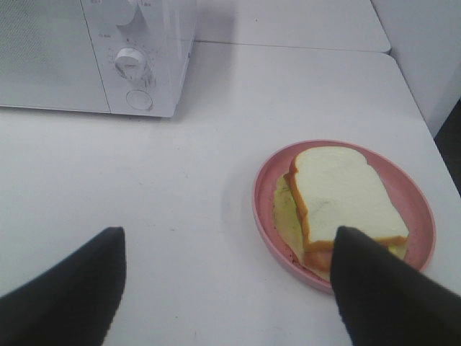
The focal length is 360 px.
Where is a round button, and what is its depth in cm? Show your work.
Location: (138, 99)
Opposite edges: (126, 100), (151, 100)
Apparent size = 151 - 126 = 25 px
Real size ≈ 3.6 cm
Distance from the camera = focal length · real size / apparent size = 360 · 3.6 / 25 = 51.8 cm
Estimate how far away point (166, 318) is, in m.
0.358
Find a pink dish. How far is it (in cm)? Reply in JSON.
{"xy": [407, 197], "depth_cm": 44.2}
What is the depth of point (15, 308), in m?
0.071
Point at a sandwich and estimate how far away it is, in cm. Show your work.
Location: (330, 189)
Opposite edges: (285, 241), (384, 187)
Apparent size = √((384 - 285)² + (241 - 187)²) = 113 px
Real size ≈ 12.8 cm
Distance from the camera = focal length · real size / apparent size = 360 · 12.8 / 113 = 40.8 cm
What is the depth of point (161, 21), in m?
0.420
